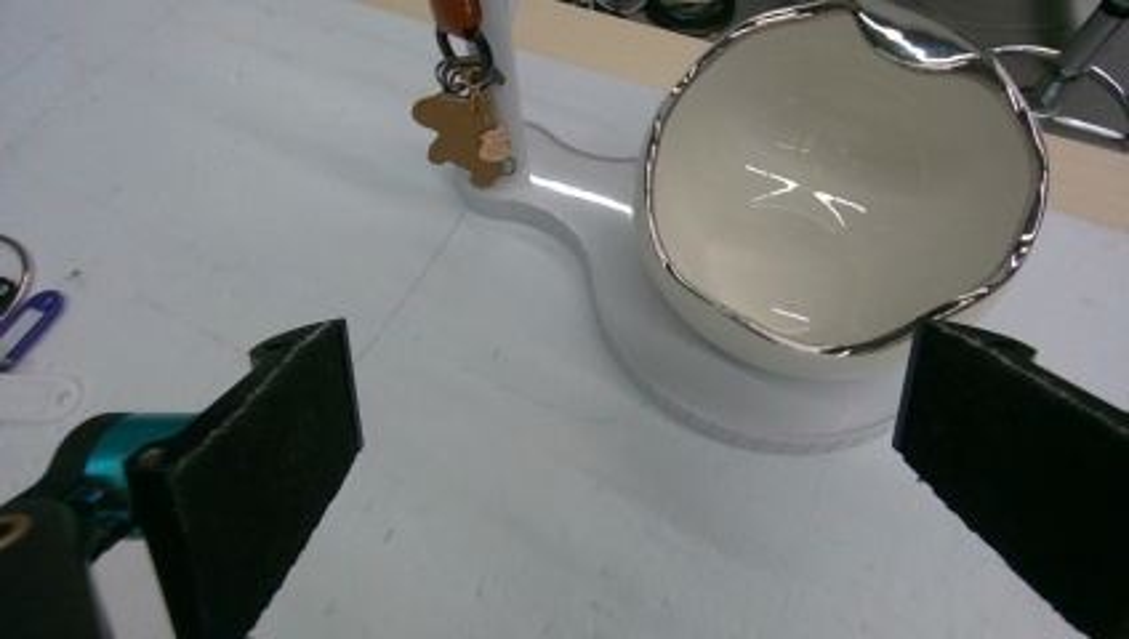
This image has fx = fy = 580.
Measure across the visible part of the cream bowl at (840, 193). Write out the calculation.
Physical size ≈ 12.6 cm
Opposite edges: (705, 55), (965, 315)
Size in pixels = sqrt((965 - 705)^2 + (315 - 55)^2) = 368 px
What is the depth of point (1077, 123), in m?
1.013
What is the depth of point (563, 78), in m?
0.352
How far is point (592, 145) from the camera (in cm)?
31.5
